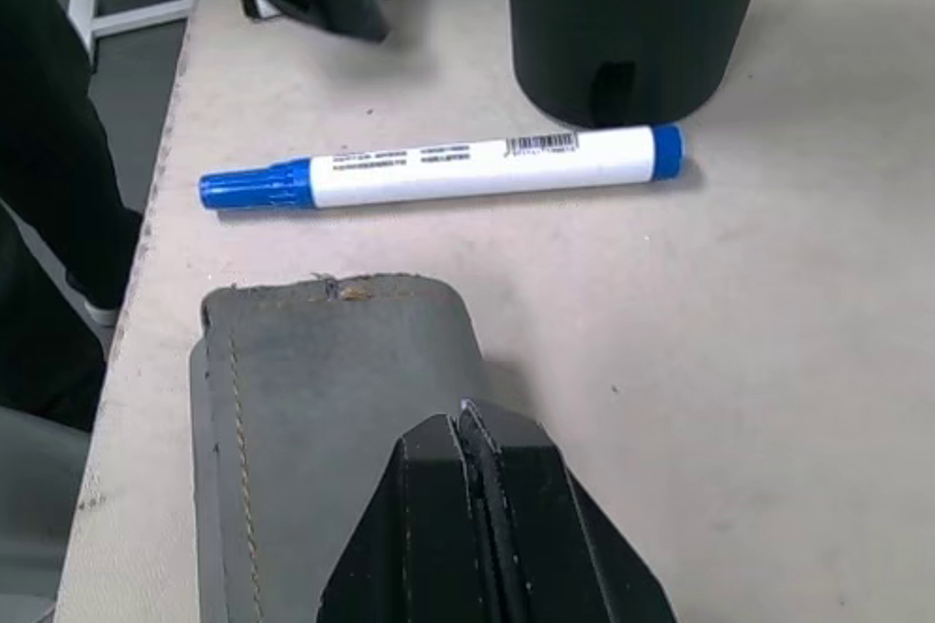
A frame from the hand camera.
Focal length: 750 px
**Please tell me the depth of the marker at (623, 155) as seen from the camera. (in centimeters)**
Around 18.7 centimeters

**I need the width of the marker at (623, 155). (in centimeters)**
Around 1.3 centimeters

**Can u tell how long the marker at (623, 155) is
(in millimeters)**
Around 126 millimeters

